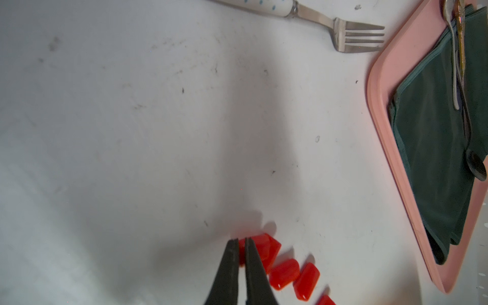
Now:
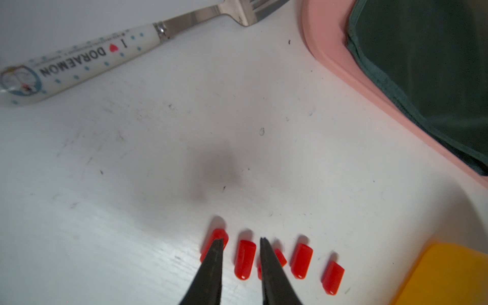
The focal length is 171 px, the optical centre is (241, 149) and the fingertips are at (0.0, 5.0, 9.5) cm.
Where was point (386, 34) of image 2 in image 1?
[411, 116]
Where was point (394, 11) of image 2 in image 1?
[419, 104]
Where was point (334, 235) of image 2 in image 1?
[334, 268]
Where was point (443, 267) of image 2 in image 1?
out of view
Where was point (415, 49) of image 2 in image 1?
[421, 139]
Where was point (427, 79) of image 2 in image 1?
[422, 165]
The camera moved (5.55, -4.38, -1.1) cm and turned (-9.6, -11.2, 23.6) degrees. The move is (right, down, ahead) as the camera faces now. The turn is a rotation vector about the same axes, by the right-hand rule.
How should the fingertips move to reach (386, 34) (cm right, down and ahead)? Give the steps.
Match in image 1: (411, 116)
Lens distortion: small
Without the rotation = (411, 116) rotated by (9.6, 11.2, -23.6) degrees = (470, -29)
Disparity in x = 470 - 386 = 84 px
Pixels from centre = 470 - 241 = 229 px
Depth = (focal length * move right - pixels from centre * move ahead) / disparity = (171 * 5.55 - 229 * (-1.1)) / 84 = (949.05 - (-251.9)) / 84 = 1200.95 / 84 = 14.3 cm
Right of the camera ~ 12.1 cm
Down from the camera ~ -9.0 cm
From the fingertips = (right, down, depth) - fingertips = (12.1, -9.0, 14.3) - (0.0, 5.0, 9.5) = (12.1, -14.0, 4.8) cm
Between the fingers? no
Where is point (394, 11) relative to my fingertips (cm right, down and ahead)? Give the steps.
Match in image 1: (419, 104)
Lens distortion: small
Without the rotation = (419, 104) rotated by (9.6, 11.2, -23.6) degrees = (479, -53)
Disparity in x = 479 - 394 = 85 px
Pixels from centre = 479 - 241 = 238 px
Depth = (focal length * move right - pixels from centre * move ahead) / disparity = (171 * 5.55 - 238 * (-1.1)) / 85 = (949.05 - (-261.8)) / 85 = 1210.85 / 85 = 14.2 cm
Right of the camera ~ 12.7 cm
Down from the camera ~ -10.8 cm
From the fingertips = (right, down, depth) - fingertips = (12.7, -10.8, 14.2) - (0.0, 5.0, 9.5) = (12.7, -15.8, 4.7) cm
Between the fingers? no
